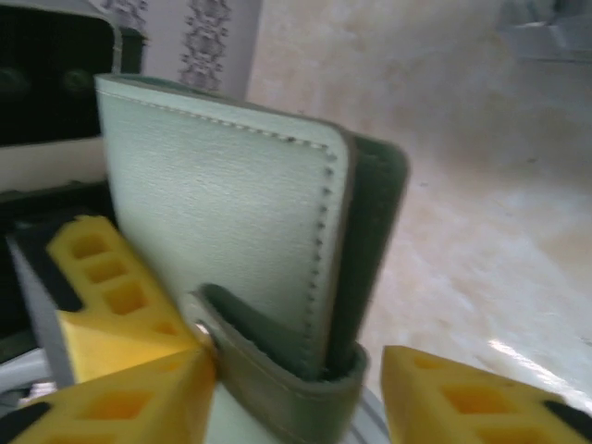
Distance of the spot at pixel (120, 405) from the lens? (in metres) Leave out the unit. 0.072
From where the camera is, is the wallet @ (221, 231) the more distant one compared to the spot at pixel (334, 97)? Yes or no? no
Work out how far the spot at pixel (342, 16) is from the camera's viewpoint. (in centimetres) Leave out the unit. 38.0
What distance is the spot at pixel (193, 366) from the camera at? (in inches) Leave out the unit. 3.1
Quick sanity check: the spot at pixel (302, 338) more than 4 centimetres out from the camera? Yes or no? yes
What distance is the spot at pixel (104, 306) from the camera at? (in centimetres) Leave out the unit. 9.3
